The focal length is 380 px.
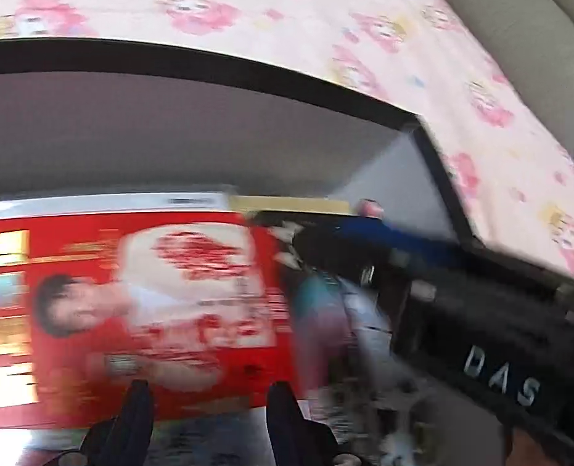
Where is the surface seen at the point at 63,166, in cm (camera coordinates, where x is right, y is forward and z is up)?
(-11.1, 16.7, 3.8)

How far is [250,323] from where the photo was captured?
17.0cm

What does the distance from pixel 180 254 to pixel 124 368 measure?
0.058 meters

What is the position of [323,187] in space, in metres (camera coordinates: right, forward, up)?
(0.027, 0.278, 0.033)

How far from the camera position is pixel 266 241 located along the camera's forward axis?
0.641ft

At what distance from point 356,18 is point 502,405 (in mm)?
545

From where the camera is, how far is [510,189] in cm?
42.0

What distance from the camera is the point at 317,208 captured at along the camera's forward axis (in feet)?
0.848

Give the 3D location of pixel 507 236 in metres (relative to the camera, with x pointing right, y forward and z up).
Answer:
(0.263, 0.397, 0.007)

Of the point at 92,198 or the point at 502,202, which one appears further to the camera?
the point at 502,202

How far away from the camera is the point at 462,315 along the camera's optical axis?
0.078 metres

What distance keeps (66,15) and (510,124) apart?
544 mm

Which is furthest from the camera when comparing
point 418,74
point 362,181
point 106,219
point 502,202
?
point 418,74

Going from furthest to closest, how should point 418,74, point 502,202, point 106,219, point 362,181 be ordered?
point 418,74 → point 502,202 → point 362,181 → point 106,219

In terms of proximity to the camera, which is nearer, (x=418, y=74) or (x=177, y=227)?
(x=177, y=227)

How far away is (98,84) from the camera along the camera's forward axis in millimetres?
135

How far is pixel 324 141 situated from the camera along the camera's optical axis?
22.5cm

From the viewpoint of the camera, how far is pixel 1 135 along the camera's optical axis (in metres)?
0.131

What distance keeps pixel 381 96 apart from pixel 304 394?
353 mm

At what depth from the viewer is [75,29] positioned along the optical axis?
0.232 m

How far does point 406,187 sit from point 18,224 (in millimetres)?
220

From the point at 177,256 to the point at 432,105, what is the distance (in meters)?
0.418

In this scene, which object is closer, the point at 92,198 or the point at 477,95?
the point at 92,198
